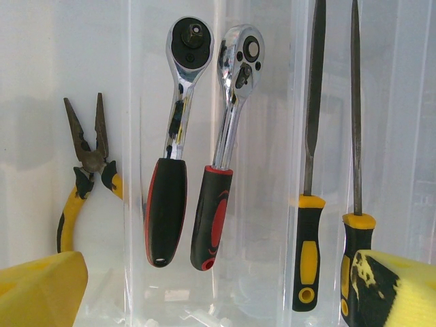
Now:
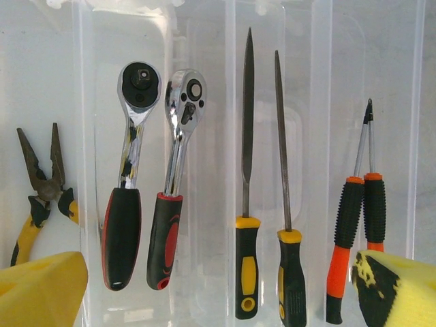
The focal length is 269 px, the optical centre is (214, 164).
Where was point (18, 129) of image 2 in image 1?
[65, 99]
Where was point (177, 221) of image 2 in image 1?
[226, 198]
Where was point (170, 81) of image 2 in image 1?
[224, 40]
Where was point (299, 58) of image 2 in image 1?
[367, 21]
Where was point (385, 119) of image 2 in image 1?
out of view
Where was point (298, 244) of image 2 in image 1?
[370, 230]
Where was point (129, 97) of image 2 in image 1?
[179, 56]
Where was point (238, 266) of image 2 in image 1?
[298, 251]
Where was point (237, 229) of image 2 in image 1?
[299, 208]
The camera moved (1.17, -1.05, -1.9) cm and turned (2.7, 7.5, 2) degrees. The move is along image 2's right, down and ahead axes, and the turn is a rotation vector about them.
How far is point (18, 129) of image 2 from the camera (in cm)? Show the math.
Match in image 1: (65, 99)
Lens distortion: small
Corrected for the turn = (65, 99) rotated by (-2.7, -7.5, -2) degrees = (15, 113)
Shift in y = 113 - 129 = -16 px
Pixels from centre = 113 - 164 = -51 px
Depth = (focal length * move down - pixels from centre * move ahead) / shift = (269 * (-1.05) - (-51) * (-1.9)) / (-16) = (-282.45 - 96.9) / (-16) = -379.35 / (-16) = 23.7 cm
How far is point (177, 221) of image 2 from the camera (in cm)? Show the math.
Match in image 1: (226, 198)
Lens distortion: small
Corrected for the turn = (226, 198) rotated by (-2.7, -7.5, -2) degrees = (192, 211)
Shift in x = 192 - 177 = 15 px
Pixels from centre = 192 - 214 = -22 px
Depth = (focal length * move right - pixels from centre * move ahead) / shift = (269 * 1.17 - (-22) * (-1.9)) / 15 = (314.73 - 41.8) / 15 = 272.93 / 15 = 18.2 cm
